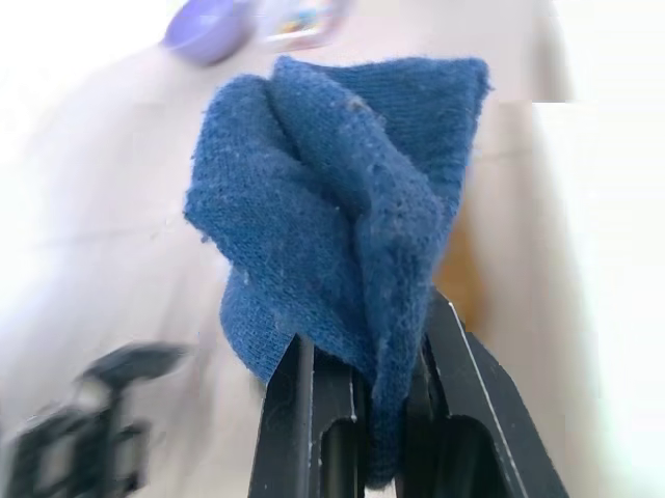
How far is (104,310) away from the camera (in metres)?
0.418

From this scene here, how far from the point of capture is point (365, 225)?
0.213 feet

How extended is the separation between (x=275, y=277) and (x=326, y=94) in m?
0.038

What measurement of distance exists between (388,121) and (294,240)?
0.035 meters

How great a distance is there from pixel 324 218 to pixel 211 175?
0.073 ft

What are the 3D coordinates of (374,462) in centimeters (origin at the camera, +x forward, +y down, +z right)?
(6.1, 3.2, 0.7)

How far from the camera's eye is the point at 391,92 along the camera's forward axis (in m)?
0.087

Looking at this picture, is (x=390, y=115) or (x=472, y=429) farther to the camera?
(x=390, y=115)

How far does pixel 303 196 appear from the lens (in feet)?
0.241

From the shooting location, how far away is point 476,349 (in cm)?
6.6

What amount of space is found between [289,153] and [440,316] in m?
0.044

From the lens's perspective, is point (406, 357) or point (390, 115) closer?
point (406, 357)

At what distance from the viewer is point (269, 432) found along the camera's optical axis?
0.183ft

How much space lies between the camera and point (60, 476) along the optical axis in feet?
0.682

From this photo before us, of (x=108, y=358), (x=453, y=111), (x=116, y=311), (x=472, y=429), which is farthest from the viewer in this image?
(x=116, y=311)

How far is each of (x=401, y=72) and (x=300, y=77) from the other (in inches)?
0.86

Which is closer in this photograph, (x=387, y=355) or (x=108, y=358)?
(x=387, y=355)

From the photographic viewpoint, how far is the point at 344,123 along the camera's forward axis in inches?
2.89

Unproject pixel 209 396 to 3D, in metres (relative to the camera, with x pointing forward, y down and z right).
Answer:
(0.308, 0.112, -0.089)

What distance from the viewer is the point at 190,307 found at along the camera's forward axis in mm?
360

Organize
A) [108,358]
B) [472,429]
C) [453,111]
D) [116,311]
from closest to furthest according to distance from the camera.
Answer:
[472,429] → [453,111] → [108,358] → [116,311]

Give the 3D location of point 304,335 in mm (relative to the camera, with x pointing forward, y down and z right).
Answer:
(66, 14, -4)

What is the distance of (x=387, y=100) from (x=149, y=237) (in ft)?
1.342
